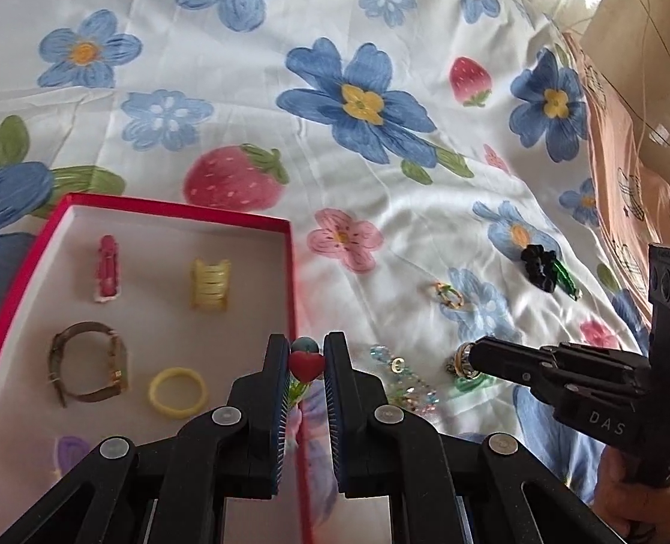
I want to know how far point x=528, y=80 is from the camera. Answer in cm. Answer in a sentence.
The range from the camera to point x=528, y=80 is 68.9 centimeters.
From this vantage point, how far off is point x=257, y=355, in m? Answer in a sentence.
Along the camera's viewing axis, point x=257, y=355 is 0.260 meters out.
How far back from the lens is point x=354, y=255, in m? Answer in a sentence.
From where the picture was taken, point x=354, y=255 is about 0.366 meters away.
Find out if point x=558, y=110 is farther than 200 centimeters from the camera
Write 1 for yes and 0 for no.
0
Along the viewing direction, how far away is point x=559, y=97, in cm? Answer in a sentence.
Along the camera's viewing axis, point x=559, y=97 is 69.7 centimeters out.
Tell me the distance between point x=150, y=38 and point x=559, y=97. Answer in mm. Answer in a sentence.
The actual distance between point x=150, y=38 and point x=559, y=97 is close to 860 millimeters.
